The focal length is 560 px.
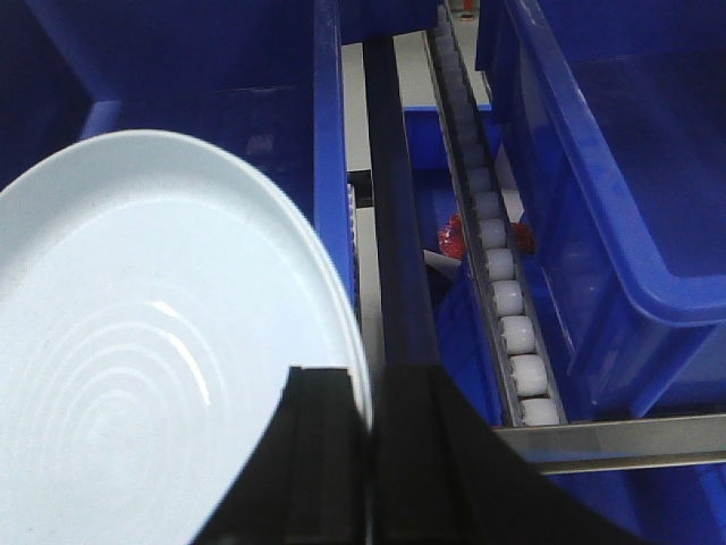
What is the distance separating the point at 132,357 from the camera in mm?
175

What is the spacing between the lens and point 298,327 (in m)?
0.155

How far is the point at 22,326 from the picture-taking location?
0.614 ft

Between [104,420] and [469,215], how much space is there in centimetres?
40.0

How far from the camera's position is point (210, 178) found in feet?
0.551

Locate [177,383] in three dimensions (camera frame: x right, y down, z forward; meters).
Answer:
(-0.055, 0.038, 0.168)

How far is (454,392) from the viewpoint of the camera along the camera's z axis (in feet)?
0.339

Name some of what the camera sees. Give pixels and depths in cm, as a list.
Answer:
- pale blue-white plate [149, 341]: 17.4 cm
- rollers [505, 301]: 45.9 cm

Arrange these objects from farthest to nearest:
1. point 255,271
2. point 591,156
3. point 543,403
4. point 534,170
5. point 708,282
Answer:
point 534,170 → point 543,403 → point 591,156 → point 708,282 → point 255,271

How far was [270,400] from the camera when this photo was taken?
15.6 centimetres

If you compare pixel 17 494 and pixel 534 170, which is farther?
pixel 534 170

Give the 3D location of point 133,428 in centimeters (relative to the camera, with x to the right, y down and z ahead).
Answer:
(-6.9, 5.3, 17.1)

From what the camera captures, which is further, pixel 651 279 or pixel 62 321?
pixel 651 279

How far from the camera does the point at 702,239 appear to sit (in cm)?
47.2

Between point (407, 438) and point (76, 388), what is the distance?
132mm

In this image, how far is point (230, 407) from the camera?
0.529 feet

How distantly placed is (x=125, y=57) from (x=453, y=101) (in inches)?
14.11

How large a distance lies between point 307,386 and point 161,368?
0.271 ft
